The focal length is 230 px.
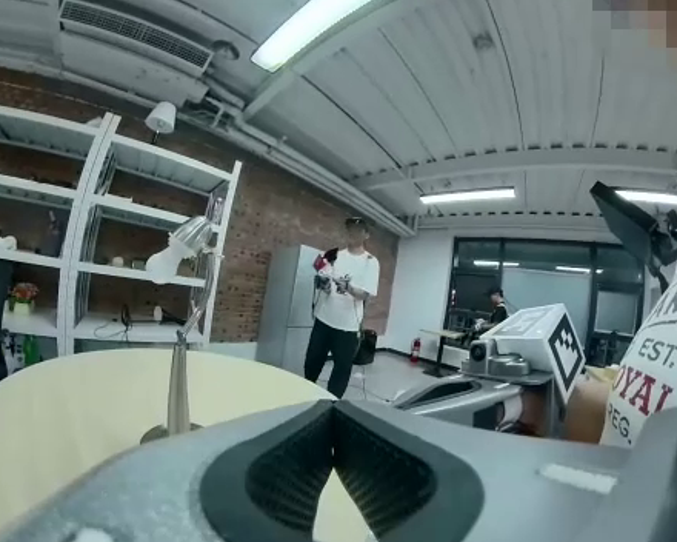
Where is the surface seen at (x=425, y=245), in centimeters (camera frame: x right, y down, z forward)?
(169.5, -50.8, 439.6)

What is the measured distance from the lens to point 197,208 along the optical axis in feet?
6.206

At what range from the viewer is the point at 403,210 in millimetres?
4155

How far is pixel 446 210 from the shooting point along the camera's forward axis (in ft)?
12.371

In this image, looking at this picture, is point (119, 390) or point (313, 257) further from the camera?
point (313, 257)

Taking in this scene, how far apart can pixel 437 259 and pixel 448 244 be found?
1.153ft

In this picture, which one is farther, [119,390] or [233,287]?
[233,287]

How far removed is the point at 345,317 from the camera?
64.46 inches

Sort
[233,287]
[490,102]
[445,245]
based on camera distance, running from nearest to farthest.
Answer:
[490,102] < [233,287] < [445,245]

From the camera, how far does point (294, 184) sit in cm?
273.9

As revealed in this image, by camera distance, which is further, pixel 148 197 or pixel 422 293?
pixel 422 293

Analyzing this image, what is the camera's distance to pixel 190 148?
1812mm

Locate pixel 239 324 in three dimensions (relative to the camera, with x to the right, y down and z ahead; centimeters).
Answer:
(-105.4, 55.8, 228.5)

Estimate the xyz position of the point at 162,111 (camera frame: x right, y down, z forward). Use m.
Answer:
(-1.136, -1.082, 1.134)

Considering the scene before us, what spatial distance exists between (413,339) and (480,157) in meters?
3.265

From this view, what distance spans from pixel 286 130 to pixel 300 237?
4.161 feet

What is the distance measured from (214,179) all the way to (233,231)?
0.695m

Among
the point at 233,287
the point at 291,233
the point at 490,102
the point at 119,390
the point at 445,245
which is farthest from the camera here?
the point at 445,245

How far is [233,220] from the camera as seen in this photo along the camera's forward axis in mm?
2203

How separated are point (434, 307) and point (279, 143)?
3641mm

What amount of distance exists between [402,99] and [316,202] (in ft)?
5.371

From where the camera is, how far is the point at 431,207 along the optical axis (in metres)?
3.781

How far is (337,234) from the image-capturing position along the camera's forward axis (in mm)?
3340
